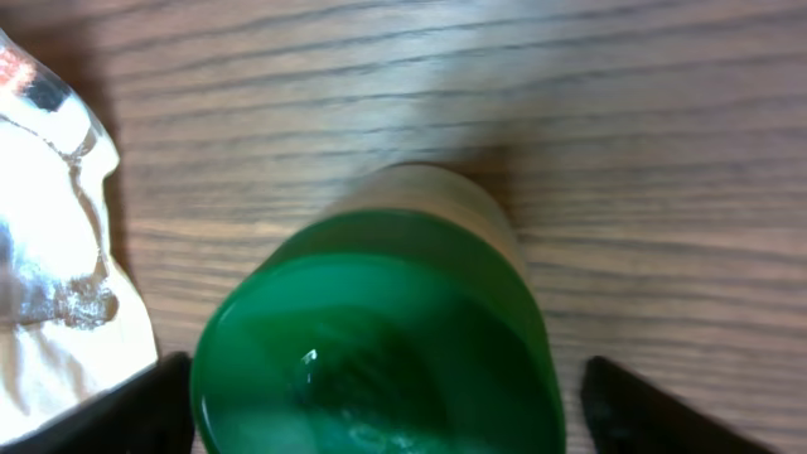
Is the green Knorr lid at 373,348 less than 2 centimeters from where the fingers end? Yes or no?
no
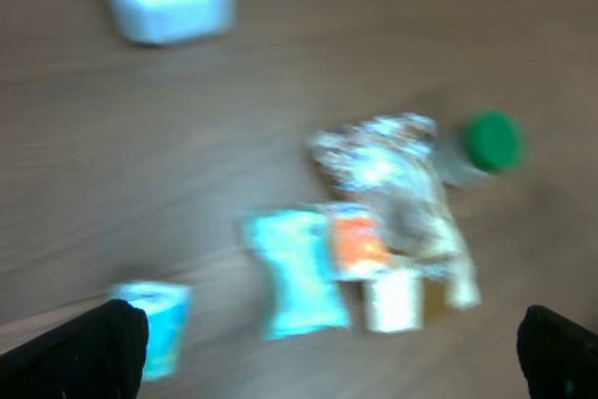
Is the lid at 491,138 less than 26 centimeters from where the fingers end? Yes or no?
no
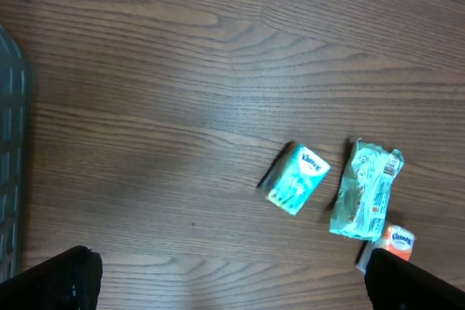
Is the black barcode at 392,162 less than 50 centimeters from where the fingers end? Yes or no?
yes
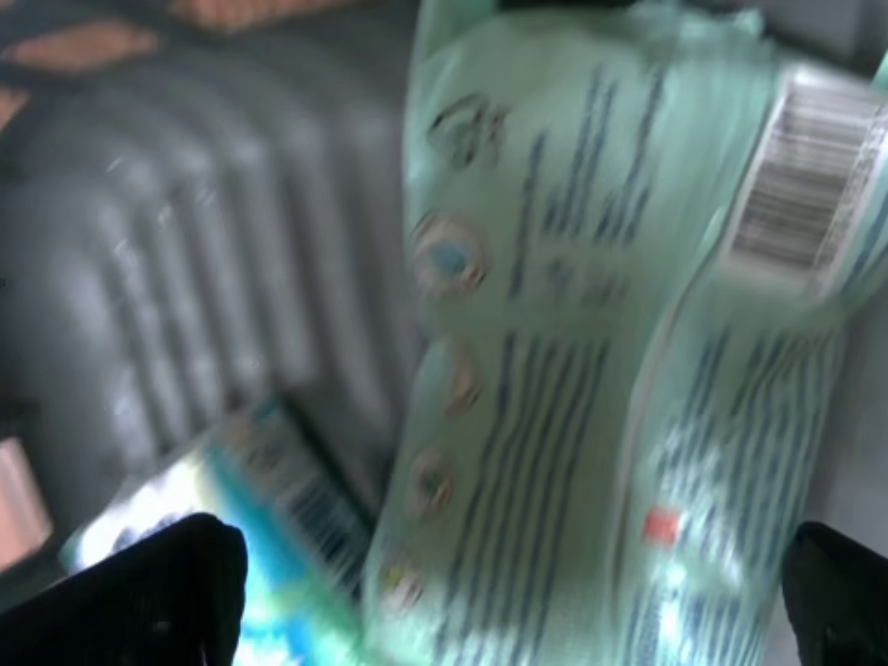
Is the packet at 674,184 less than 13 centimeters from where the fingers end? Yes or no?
yes
